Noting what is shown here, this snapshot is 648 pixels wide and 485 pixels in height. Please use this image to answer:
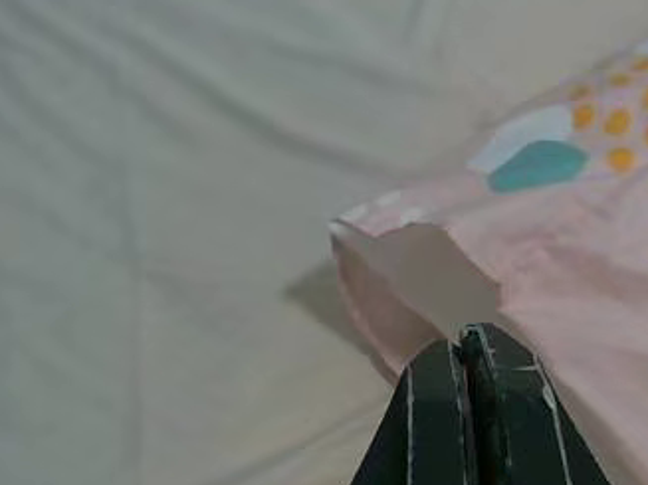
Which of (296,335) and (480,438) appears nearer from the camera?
(480,438)

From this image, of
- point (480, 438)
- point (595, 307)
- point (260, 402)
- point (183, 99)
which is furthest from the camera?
point (183, 99)

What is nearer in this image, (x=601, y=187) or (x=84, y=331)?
(x=601, y=187)

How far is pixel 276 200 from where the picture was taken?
22.87 inches

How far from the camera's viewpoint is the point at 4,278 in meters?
0.556

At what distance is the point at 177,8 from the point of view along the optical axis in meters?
0.714

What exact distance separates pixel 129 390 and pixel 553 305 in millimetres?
264

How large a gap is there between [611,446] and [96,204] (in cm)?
38.9

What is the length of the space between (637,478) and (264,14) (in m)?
0.500

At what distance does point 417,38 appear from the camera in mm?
671

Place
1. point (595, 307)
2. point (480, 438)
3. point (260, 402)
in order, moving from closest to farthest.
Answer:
point (480, 438) < point (595, 307) < point (260, 402)

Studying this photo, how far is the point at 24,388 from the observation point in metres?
0.507

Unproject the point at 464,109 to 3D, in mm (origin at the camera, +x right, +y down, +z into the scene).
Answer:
(109, -102, 619)

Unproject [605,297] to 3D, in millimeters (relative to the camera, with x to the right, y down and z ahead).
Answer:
(132, 26, 371)

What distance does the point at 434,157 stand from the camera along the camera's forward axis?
1.950 feet

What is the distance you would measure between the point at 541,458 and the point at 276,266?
472mm

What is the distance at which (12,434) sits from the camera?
49.0 centimetres

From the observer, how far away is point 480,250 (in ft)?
1.253

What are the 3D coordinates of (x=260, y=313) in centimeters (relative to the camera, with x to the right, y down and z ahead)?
(-4.0, 4.6, 52.7)

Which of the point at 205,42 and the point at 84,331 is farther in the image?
the point at 205,42

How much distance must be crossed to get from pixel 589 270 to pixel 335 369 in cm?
18.3

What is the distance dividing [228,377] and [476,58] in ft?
1.090

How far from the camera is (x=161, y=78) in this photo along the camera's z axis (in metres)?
0.662
